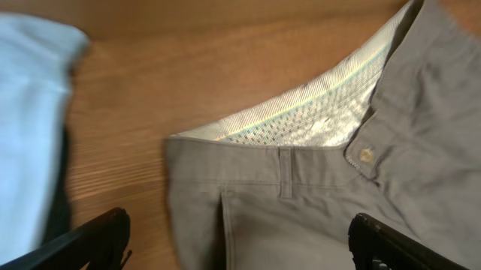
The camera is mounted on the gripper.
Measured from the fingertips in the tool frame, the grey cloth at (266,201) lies 1.0 in to the right, 3.8 in down and 4.9 in forward.
